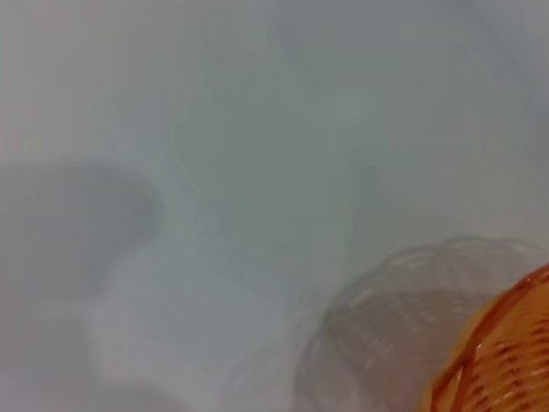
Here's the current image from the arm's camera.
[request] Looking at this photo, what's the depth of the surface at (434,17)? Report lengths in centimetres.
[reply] 30.9 centimetres.
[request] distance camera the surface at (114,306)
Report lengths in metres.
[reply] 0.222 metres.
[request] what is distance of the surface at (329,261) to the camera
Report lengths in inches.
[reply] 10.1 inches.
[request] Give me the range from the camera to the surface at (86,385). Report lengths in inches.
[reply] 8.4 inches.
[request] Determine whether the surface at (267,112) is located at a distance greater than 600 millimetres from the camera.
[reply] No.
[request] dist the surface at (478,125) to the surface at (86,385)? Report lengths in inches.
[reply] 8.5 inches.
